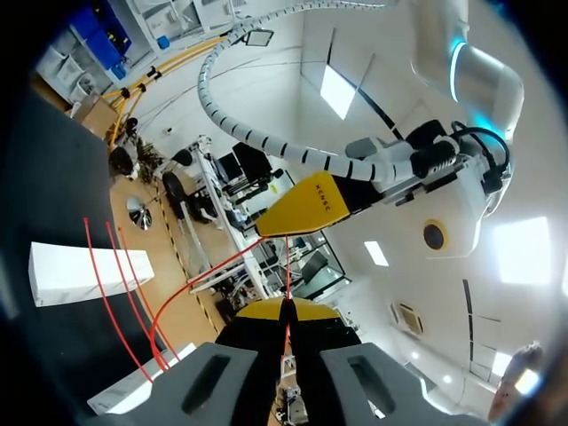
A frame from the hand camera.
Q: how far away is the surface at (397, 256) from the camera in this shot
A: Approx. 271.1 cm
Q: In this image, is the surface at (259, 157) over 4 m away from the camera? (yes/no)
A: No
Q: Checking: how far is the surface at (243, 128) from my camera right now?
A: Approx. 8.5 cm
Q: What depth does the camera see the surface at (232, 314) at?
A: Approx. 211.9 cm
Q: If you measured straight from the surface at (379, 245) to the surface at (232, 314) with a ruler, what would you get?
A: Approx. 273.6 cm
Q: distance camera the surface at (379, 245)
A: Approx. 317.4 cm
